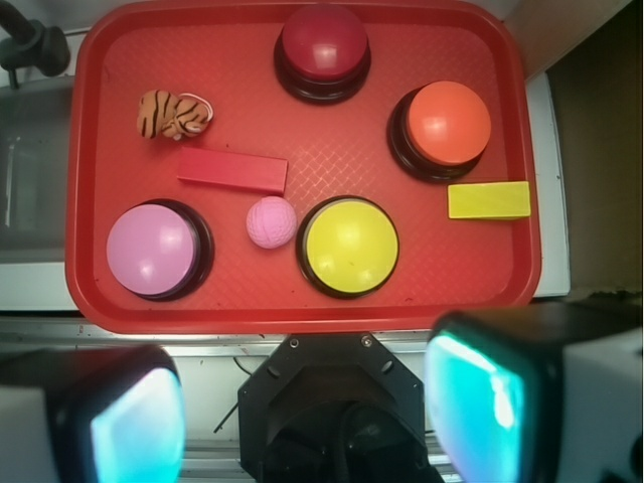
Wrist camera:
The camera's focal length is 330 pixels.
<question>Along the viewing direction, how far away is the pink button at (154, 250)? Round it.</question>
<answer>25 centimetres</answer>
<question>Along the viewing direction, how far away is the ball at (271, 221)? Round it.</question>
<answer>25 centimetres</answer>
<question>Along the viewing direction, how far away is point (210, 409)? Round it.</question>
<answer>28 centimetres</answer>
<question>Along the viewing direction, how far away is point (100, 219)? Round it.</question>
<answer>28 centimetres</answer>
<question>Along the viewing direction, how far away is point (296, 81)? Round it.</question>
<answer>28 centimetres</answer>
